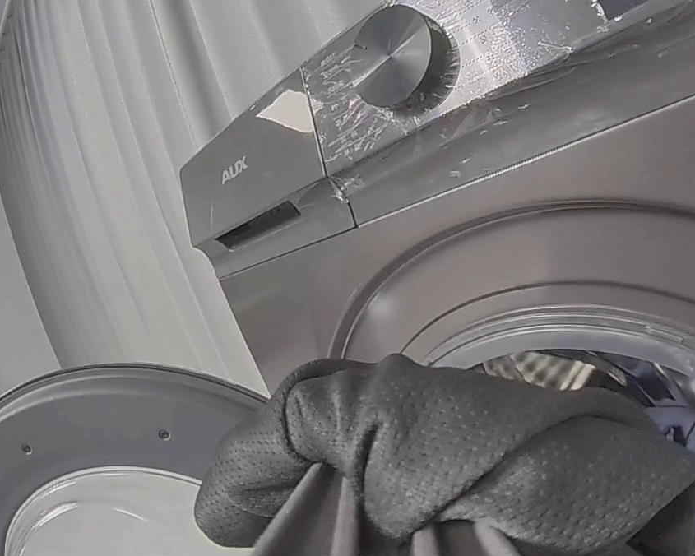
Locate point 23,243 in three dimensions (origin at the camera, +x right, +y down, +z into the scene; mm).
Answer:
(-2858, -216, 3267)

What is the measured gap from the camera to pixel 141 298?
180.2 centimetres

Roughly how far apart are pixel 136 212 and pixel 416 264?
1.589 meters

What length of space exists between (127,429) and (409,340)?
0.811 feet

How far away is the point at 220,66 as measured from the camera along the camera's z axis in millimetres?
1049

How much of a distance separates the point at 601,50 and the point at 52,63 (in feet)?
8.562

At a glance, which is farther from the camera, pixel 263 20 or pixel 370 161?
pixel 263 20

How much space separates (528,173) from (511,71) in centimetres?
5.4

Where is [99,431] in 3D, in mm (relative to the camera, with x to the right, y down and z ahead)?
(-211, 135, 334)

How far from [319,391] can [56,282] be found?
339.4cm

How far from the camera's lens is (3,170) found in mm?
3220

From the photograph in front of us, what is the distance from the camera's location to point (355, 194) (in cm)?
28.3

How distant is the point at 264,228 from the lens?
36.8 cm

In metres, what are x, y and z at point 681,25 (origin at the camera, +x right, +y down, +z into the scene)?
(0.146, -0.106, 0.133)

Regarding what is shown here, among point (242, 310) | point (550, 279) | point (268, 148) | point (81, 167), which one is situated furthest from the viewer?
point (81, 167)

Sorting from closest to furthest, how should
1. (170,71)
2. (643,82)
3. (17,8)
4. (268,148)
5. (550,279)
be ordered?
(643,82) < (550,279) < (268,148) < (170,71) < (17,8)

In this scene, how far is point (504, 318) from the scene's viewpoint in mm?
261

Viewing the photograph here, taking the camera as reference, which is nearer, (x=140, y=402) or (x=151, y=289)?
(x=140, y=402)

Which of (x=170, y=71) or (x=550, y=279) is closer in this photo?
(x=550, y=279)

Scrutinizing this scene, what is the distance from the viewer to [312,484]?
74mm

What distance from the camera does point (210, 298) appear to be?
1425mm

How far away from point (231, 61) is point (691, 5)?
111.0 cm

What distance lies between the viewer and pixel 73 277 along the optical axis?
2.425 metres
